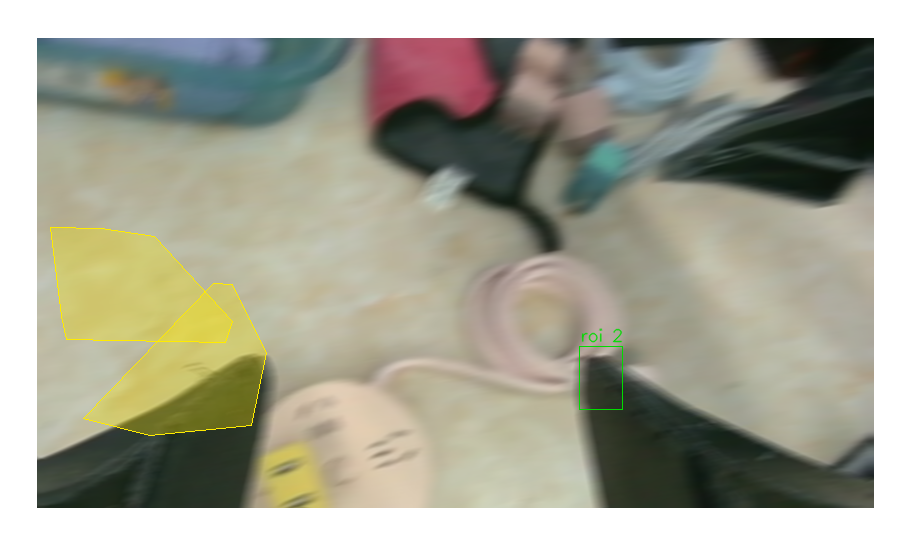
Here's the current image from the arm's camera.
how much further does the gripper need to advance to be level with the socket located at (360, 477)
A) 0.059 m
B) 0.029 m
A) 0.059 m

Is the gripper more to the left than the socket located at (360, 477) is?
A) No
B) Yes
A) No

